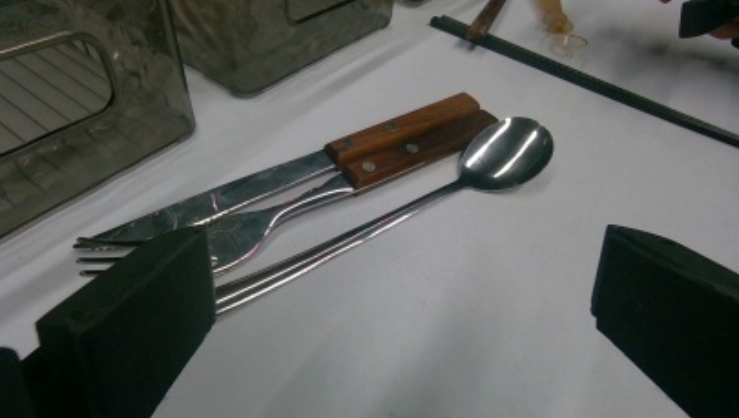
In camera coordinates, the surface at (230,209) has a depth of 16.6 cm.
Between the surface at (645,121) and the surface at (316,384), the distance is 26.4 cm.
The surface at (654,52) sits 33.3 cm from the camera.
Along the camera's viewing axis, the surface at (623,373) is 14.5 cm out.
The depth of the surface at (645,121) exceeds that of the surface at (473,285) by 9.9 cm.
The surface at (316,384) appears at a camera distance of 12.9 cm.
The camera depth at the surface at (692,212) is 20.7 cm.
